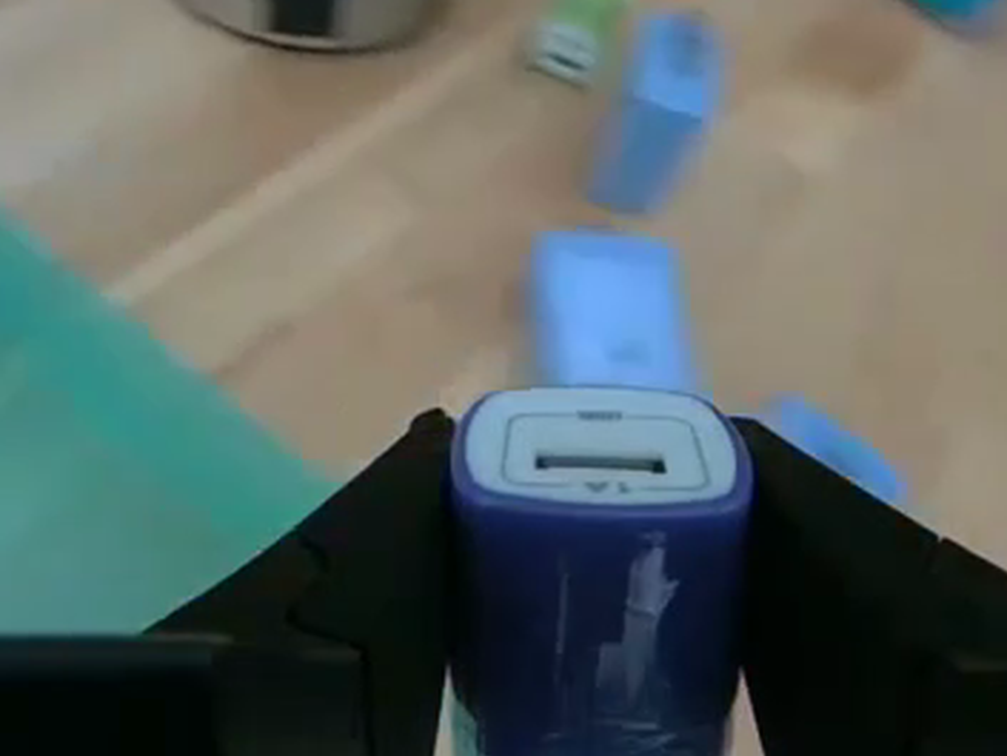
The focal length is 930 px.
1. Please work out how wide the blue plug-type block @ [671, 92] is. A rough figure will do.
It measures about 0.03 m.
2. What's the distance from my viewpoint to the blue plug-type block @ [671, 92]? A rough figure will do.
Roughly 0.30 m.
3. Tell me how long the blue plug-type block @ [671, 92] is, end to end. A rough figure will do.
Approximately 0.07 m.
